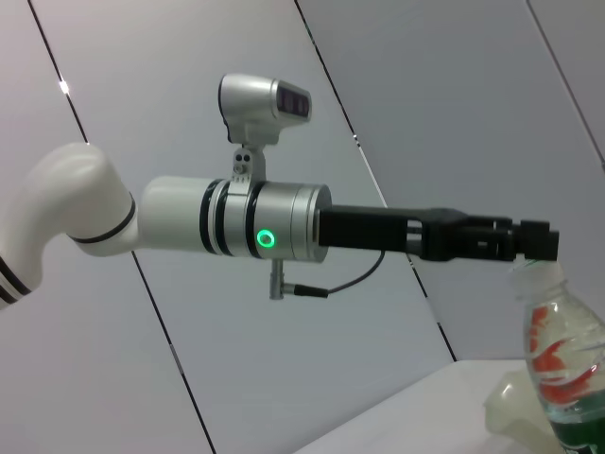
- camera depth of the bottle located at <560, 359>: 34.9 centimeters
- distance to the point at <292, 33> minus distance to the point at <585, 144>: 36.6 centimeters
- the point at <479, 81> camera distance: 69.0 centimeters
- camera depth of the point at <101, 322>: 80.7 centimeters
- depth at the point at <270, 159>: 91.3 centimeters
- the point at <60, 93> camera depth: 85.1 centimeters
